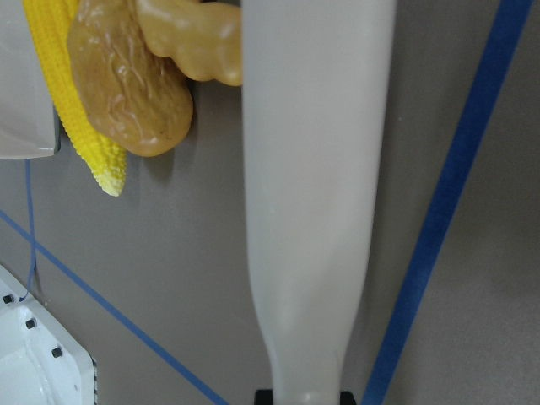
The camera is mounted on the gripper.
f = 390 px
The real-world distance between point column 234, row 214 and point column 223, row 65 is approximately ninety millimetres.
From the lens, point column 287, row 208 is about one hundred twenty-six millimetres away.
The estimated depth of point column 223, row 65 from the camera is one hundred eighty-four millimetres.
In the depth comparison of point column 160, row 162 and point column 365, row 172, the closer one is point column 365, row 172.
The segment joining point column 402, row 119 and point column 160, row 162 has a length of one hundred sixty-eight millimetres.
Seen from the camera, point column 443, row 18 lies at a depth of one hundred forty-eight millimetres.
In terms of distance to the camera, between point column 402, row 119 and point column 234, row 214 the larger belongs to point column 234, row 214.
